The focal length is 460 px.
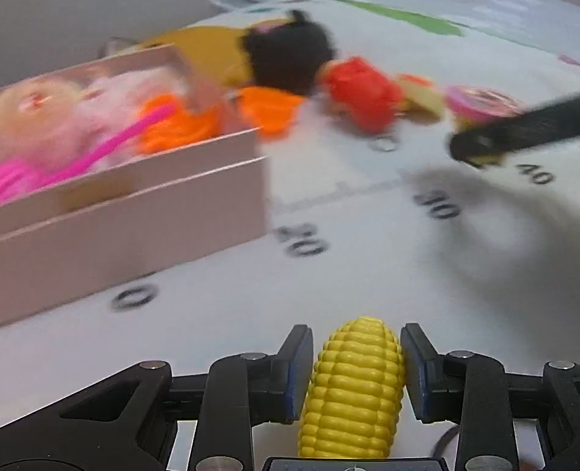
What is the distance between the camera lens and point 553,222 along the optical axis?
0.275 m

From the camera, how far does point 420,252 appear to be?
0.255m

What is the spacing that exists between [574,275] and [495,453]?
0.730ft

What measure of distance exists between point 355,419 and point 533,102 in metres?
0.442

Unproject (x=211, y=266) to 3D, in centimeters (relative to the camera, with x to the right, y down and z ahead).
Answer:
(-4.3, 1.7, 24.7)

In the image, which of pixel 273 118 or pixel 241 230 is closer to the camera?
pixel 241 230

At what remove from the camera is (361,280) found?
0.786 feet

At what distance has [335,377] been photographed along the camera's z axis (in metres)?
0.121

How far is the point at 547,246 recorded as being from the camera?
25.5 cm

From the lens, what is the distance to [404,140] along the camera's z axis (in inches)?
14.16

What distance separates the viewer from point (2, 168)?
0.726 feet

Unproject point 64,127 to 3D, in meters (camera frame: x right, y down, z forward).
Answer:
(-0.153, -0.070, 0.275)

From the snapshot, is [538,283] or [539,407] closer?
[539,407]

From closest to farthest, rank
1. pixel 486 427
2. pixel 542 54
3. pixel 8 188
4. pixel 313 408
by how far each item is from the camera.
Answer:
1. pixel 486 427
2. pixel 313 408
3. pixel 8 188
4. pixel 542 54

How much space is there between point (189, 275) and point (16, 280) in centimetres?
9.5

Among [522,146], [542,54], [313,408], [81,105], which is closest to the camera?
[313,408]

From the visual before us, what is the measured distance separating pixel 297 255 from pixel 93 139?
0.163m

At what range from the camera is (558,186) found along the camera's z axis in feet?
1.009

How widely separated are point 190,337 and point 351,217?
126 millimetres

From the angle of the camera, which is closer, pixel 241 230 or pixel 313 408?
pixel 313 408

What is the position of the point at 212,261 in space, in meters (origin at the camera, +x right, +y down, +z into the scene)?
(-0.043, 0.014, 0.250)

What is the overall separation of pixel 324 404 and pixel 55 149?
9.80 inches

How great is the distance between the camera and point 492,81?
0.454 metres
